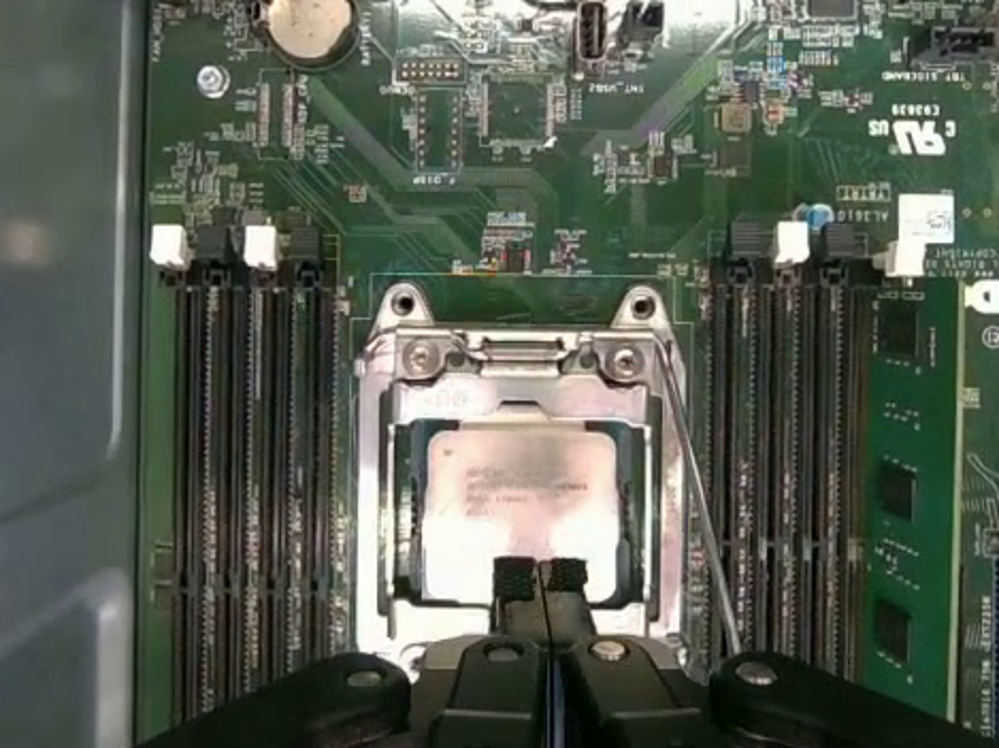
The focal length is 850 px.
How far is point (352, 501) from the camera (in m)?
0.198
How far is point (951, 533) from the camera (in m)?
0.163
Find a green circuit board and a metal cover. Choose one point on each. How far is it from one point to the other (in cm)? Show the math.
Green circuit board: at (554, 120), depth ≈ 19.9 cm
Metal cover: at (512, 489), depth ≈ 18.9 cm
Gap across the image ≈ 8.5 cm
Depth gap = 19.9 - 18.9 = 1.0 cm
Straight-line distance = √(gap across the image² + depth gap²) = √(8.5² + 1.0²) = 8.6 cm
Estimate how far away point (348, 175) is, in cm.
19.9
